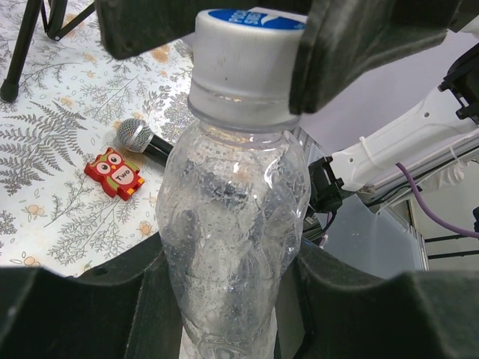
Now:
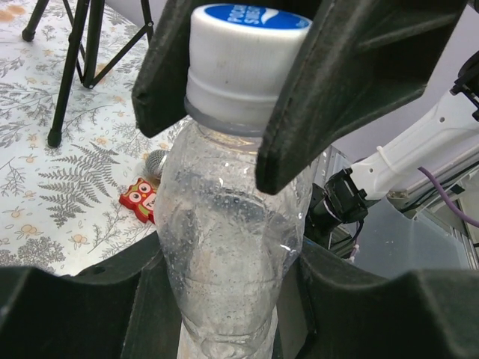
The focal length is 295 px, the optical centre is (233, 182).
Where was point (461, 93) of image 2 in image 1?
[448, 89]
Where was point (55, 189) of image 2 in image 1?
[7, 151]
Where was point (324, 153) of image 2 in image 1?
[300, 141]
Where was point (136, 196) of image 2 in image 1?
[105, 167]
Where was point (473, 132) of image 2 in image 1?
[453, 130]
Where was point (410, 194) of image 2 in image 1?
[377, 190]
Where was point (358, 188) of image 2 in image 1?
[336, 177]
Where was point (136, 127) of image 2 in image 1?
[108, 91]
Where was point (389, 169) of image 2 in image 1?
[369, 160]
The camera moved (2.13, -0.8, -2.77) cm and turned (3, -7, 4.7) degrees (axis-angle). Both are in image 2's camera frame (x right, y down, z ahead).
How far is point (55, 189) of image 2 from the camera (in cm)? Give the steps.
Same point in image 1: (7, 151)
Lens distortion: small
Without the rotation = (7, 151) rotated by (-3, 7, -4.7) degrees = (59, 184)
Disparity in y = 184 - 189 = -5 px, too small to triangulate
Depth by eye: about 40.9 cm
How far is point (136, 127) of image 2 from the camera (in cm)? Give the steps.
Same point in image 1: (108, 91)
Lens distortion: small
Without the rotation = (108, 91) rotated by (-3, 7, -4.7) degrees = (144, 120)
Disparity in x = 144 - 136 = 8 px, too small to triangulate
Depth by eye: about 54.2 cm
